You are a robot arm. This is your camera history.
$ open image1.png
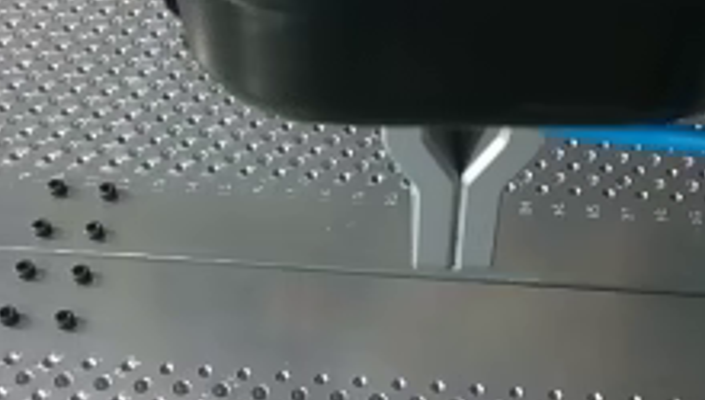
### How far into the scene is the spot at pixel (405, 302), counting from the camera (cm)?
53

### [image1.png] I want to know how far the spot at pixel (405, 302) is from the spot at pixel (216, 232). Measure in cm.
12

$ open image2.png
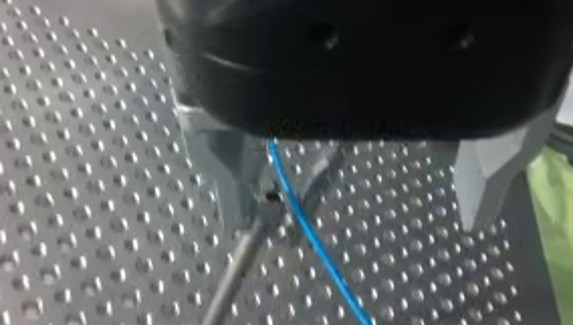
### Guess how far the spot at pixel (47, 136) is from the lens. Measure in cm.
36

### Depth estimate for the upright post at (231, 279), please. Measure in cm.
25

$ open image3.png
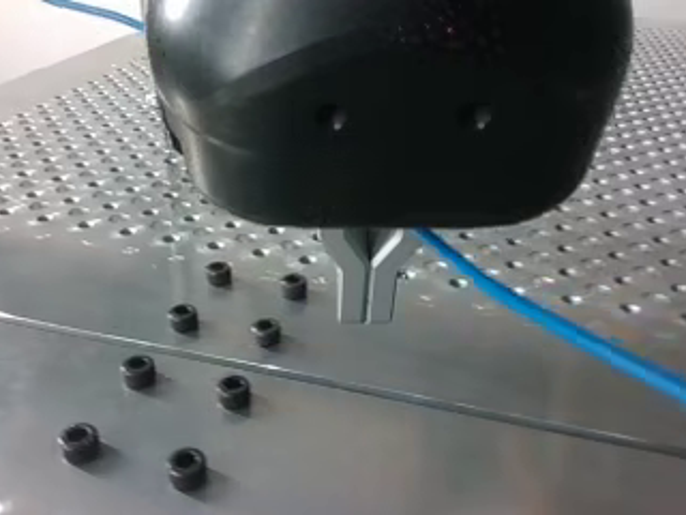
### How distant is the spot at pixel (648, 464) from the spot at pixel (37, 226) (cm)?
25

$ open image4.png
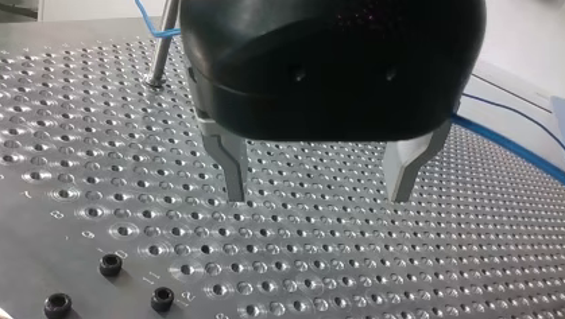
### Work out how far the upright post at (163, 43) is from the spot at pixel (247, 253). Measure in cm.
22

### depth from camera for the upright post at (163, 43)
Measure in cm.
37

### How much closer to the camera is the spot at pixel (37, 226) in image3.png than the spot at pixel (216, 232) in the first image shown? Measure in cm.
29

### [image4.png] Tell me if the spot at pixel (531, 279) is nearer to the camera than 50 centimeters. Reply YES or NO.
YES

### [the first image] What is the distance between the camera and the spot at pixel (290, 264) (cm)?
55

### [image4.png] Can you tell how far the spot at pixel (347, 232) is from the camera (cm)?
30

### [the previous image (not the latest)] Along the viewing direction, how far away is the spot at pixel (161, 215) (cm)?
29

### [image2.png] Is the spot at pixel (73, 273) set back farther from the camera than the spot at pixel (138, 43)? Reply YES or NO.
NO

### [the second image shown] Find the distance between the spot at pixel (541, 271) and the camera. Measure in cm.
43

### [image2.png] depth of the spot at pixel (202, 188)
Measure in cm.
37

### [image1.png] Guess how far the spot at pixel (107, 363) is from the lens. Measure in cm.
51

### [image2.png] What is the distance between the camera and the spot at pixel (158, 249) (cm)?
34

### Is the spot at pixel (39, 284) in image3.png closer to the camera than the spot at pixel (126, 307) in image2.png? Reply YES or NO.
YES

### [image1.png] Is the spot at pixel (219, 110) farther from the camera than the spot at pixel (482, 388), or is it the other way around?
spot at pixel (219, 110)

